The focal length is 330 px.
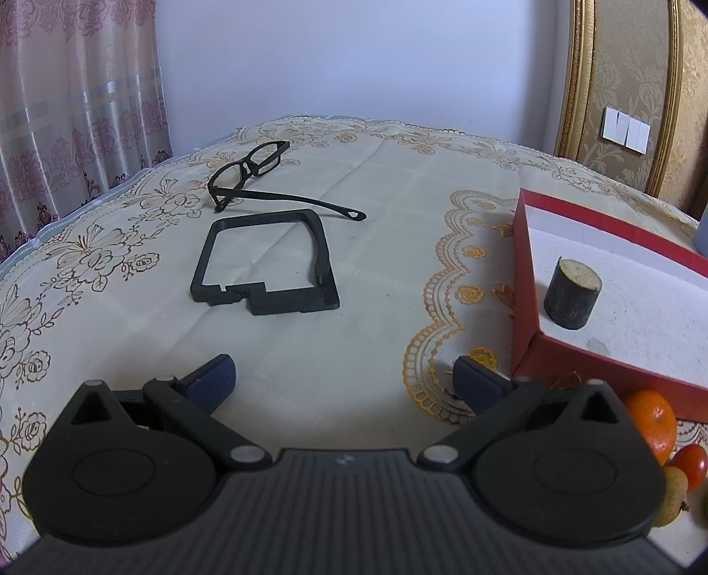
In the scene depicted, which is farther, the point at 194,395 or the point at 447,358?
the point at 447,358

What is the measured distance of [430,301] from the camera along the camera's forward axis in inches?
7.55

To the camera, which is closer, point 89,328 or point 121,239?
point 89,328

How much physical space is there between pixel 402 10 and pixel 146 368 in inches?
36.12

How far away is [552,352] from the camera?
0.400ft

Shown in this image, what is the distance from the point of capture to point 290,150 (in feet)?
1.427

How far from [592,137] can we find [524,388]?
888 mm

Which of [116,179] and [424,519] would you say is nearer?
[424,519]

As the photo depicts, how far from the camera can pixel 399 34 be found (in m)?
0.670

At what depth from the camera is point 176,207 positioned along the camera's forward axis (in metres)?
0.297

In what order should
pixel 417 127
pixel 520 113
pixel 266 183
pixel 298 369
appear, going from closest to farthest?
pixel 298 369
pixel 266 183
pixel 417 127
pixel 520 113

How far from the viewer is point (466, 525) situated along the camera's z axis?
0.131 ft

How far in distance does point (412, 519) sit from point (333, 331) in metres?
0.132

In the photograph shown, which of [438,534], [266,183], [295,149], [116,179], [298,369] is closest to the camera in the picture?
[438,534]

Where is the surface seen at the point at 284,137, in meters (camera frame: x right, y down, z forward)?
(-0.097, -0.229, 0.491)

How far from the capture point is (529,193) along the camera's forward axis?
24.9 centimetres

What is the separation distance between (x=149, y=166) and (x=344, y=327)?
1.099 metres

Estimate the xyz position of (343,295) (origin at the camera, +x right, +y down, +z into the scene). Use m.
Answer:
(-0.001, 0.009, 0.197)

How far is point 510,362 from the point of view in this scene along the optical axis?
15.1cm

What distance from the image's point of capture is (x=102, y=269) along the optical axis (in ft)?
0.702

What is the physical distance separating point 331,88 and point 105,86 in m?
0.693

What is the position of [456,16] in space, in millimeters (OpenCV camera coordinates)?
(284, -673, 604)

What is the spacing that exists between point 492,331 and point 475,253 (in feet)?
0.259
